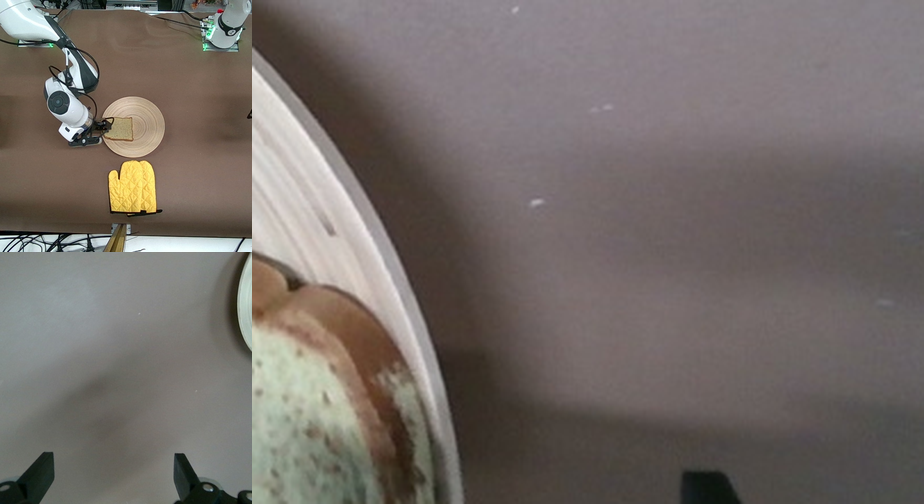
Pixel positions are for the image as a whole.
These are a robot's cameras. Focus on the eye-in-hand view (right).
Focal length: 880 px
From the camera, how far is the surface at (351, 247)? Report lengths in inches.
The depth is 7 in.
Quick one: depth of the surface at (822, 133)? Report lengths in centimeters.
It's 21 cm away.
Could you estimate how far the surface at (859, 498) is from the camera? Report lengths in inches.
9 in from the camera.
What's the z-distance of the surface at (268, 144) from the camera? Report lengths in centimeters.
19 cm or so.
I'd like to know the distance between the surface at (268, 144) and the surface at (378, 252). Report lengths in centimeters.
roughly 3 cm
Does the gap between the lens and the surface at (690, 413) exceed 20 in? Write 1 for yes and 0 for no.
0
